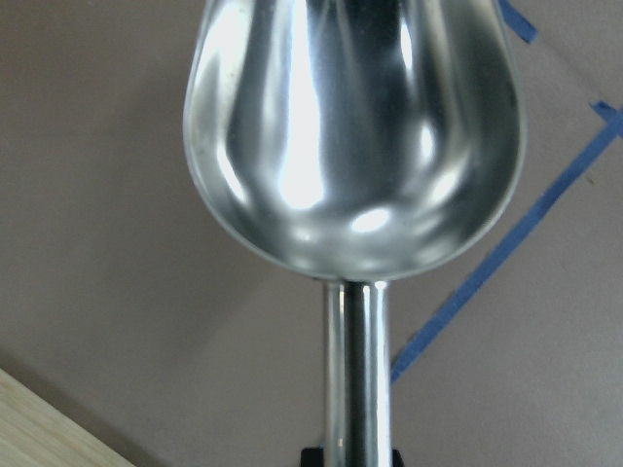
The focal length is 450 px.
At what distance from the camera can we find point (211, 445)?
266 millimetres

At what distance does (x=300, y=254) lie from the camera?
0.120 meters

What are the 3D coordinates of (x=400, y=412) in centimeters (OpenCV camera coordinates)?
(5.3, 10.9, 27.1)

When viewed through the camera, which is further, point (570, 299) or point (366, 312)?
point (570, 299)

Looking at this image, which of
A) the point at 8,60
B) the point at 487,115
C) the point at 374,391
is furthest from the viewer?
the point at 8,60

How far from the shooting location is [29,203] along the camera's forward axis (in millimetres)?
258

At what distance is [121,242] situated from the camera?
261 millimetres

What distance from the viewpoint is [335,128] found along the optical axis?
12.5 cm

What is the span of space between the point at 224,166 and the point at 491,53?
108 millimetres

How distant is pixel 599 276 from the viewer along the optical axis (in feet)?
0.900

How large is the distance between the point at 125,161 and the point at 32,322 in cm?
10.8

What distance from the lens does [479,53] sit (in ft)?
0.484

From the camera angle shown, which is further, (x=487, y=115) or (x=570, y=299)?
(x=570, y=299)

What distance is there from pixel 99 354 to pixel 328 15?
22.7 centimetres

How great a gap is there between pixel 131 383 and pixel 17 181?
134mm

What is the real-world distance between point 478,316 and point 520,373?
1.72 inches

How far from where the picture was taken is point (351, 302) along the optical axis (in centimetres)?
11.3

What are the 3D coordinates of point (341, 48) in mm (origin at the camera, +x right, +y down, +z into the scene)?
(8, -53, 129)

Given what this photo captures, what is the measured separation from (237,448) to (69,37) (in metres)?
0.257

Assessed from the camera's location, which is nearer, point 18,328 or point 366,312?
point 366,312

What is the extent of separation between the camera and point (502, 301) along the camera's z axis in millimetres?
272

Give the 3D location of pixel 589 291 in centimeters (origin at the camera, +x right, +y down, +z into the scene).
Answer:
(16.9, 3.6, 27.4)

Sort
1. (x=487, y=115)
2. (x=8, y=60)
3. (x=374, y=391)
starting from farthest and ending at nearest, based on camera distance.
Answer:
(x=8, y=60) → (x=487, y=115) → (x=374, y=391)
